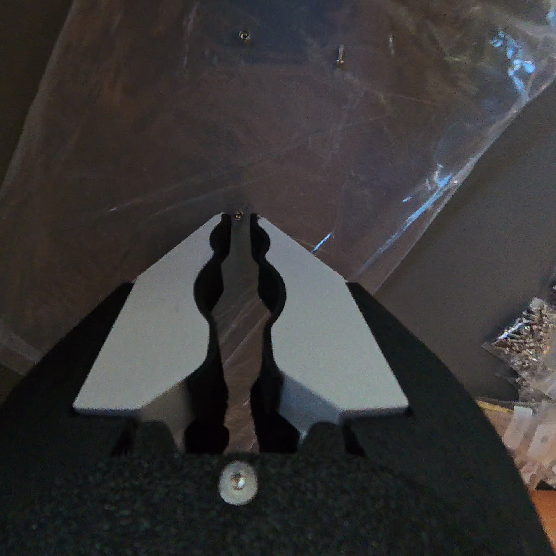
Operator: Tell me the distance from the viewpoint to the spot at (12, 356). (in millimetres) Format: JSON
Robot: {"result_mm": 161}
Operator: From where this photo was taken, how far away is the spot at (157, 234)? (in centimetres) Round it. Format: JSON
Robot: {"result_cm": 15}
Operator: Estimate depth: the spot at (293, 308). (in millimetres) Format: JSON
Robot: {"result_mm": 88}
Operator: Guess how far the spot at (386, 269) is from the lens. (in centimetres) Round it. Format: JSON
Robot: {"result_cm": 18}
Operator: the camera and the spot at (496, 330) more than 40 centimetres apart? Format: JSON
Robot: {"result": false}
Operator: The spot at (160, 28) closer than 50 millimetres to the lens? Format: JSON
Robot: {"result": false}
